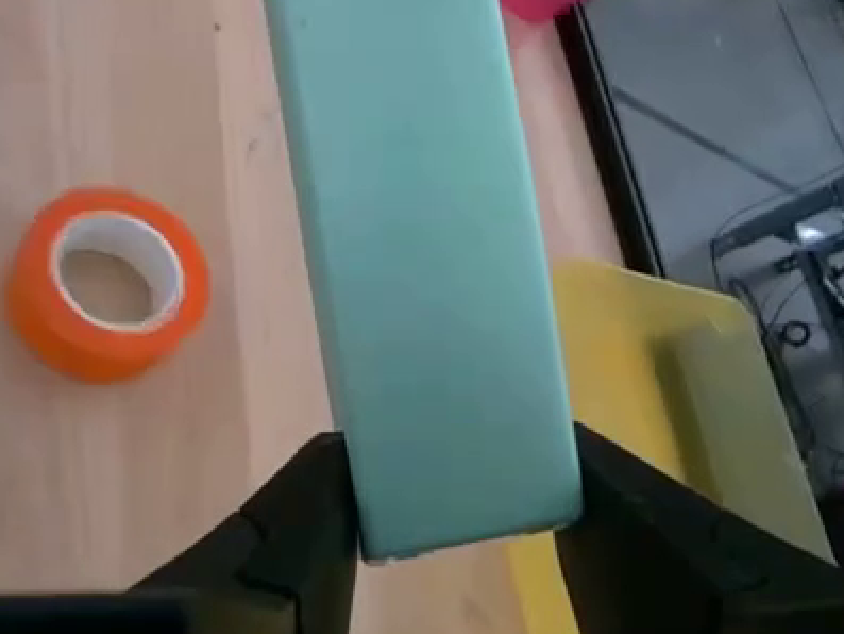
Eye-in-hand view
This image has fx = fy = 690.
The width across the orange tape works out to 5.7 cm.
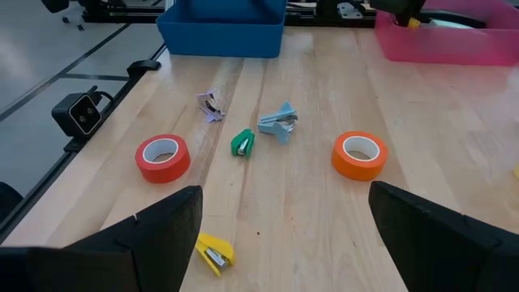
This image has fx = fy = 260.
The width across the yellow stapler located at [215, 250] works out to 2.5 cm.
